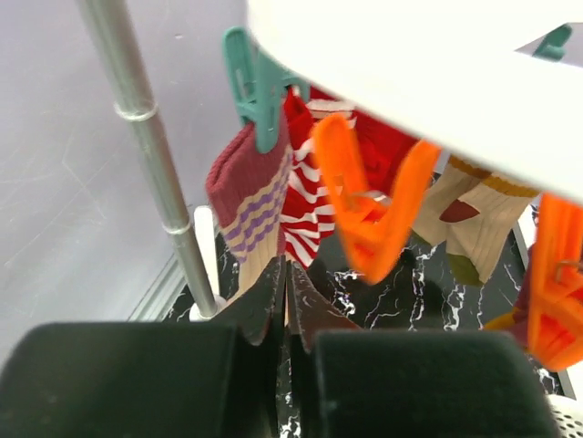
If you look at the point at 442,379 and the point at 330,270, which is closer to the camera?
the point at 442,379

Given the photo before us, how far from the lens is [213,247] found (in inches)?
22.02

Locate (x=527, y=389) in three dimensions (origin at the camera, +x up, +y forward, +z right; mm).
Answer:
(-14, 30, 20)

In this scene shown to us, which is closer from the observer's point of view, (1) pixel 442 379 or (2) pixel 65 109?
(1) pixel 442 379

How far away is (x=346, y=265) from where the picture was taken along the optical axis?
57.6cm

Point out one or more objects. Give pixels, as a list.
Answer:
- teal clip [260, 91]
- orange clip [374, 210]

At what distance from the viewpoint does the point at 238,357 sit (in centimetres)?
3.2

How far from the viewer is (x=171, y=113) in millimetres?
461

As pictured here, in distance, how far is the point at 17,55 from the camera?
26.2cm

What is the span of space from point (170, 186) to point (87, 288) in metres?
0.26

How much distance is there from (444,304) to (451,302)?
0.01m

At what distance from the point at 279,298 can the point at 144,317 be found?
1.566ft

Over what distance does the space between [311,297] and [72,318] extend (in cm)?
42.7

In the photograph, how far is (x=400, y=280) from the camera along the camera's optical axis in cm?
56.6

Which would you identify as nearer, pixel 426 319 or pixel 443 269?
pixel 426 319

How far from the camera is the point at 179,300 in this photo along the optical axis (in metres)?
0.53

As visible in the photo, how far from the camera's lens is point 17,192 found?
11.86 inches

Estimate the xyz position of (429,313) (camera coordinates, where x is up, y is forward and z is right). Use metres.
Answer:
(-0.139, 0.539, 0.208)
